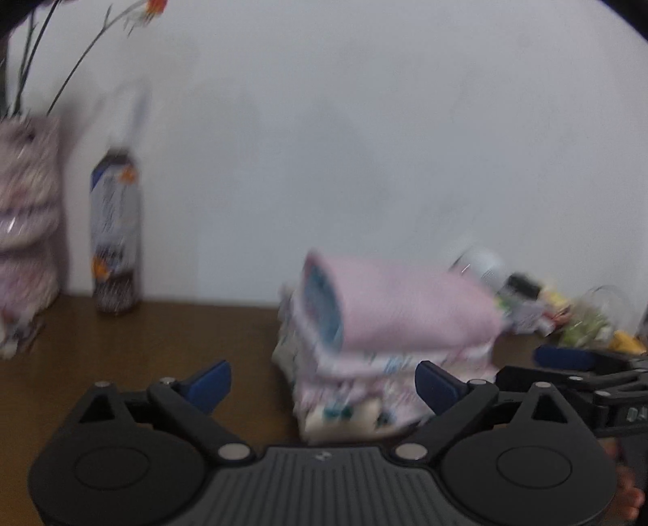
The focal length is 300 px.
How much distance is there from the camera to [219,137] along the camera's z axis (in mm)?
316

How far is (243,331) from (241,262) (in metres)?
0.098

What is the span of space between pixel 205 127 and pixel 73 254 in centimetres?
25.6

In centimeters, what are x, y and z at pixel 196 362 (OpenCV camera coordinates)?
(-12.7, 6.9, 27.7)

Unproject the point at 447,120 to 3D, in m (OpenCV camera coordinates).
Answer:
(0.182, -0.257, 0.369)

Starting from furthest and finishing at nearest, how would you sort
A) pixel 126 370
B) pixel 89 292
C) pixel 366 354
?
pixel 89 292, pixel 126 370, pixel 366 354

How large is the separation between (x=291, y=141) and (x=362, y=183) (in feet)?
0.362

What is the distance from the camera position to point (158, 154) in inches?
11.96

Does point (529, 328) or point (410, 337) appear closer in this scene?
point (410, 337)

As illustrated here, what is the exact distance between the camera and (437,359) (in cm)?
20.0

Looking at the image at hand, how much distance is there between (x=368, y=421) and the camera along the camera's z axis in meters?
0.202

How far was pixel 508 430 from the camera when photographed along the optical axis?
2.42 inches

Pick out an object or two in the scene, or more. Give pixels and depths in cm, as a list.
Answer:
- bottle (116, 235): 26.9 cm

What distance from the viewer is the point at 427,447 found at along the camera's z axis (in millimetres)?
62

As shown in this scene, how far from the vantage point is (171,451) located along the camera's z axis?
5.6 centimetres

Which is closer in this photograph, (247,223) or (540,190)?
(247,223)

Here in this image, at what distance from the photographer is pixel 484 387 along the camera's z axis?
0.296 ft

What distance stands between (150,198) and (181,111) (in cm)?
11.6
